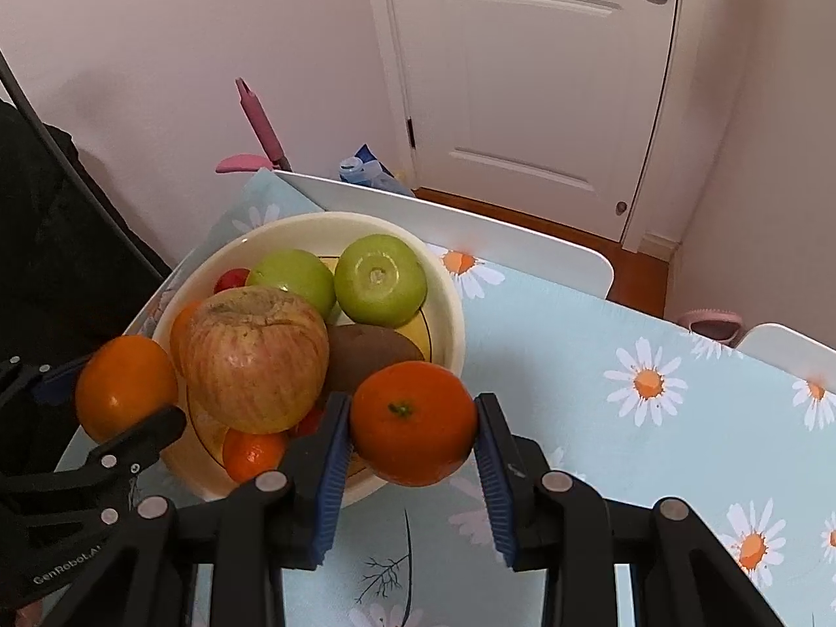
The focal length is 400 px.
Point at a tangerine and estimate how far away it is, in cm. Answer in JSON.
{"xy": [414, 414], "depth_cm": 9.9}
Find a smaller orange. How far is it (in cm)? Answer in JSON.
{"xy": [127, 382], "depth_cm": 14.4}
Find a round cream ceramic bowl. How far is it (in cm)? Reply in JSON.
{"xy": [323, 235], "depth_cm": 27.3}
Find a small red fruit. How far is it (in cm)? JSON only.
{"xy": [236, 276], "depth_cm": 24.8}
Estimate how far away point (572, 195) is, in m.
1.165
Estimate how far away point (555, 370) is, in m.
0.218
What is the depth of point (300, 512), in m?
0.069
